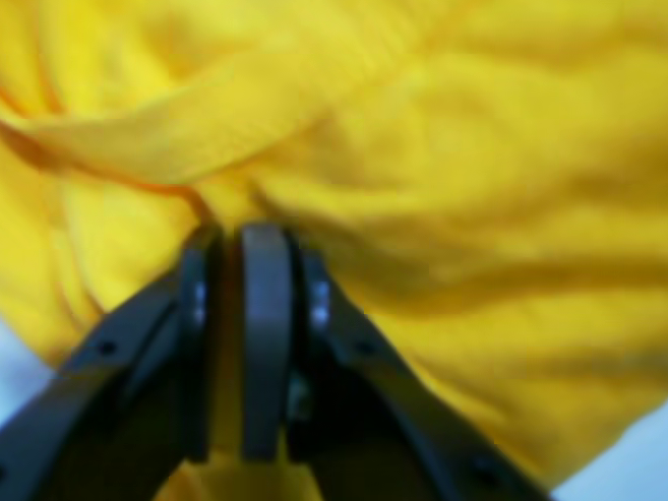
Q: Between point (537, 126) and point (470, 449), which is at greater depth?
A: point (537, 126)
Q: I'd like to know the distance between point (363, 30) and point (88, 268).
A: about 0.085 m
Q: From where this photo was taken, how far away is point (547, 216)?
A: about 0.128 m
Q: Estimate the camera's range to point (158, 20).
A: about 0.136 m
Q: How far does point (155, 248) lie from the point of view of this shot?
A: about 0.131 m
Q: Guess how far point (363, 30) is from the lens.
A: about 0.134 m
